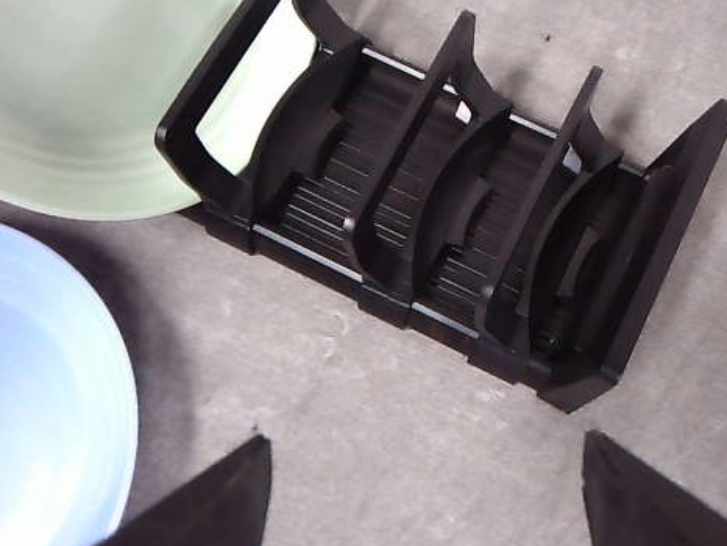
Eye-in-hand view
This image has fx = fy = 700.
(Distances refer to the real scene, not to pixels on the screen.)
Prompt: Distance between the spot at (78, 468) and the spot at (660, 526) please
A rough figure will do.
Response: 27 centimeters

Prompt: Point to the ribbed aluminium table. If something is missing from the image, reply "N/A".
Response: N/A

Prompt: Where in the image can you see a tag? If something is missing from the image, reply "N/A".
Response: N/A

Prompt: Find a green plate and give the pixel. If something is missing from the image, reply "N/A".
Response: (69, 58)

Prompt: How far does the spot at (512, 512) lie from the point of view of this shot? A rough figure will do.
Response: 29 centimeters

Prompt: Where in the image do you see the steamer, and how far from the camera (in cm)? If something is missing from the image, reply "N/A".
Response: N/A

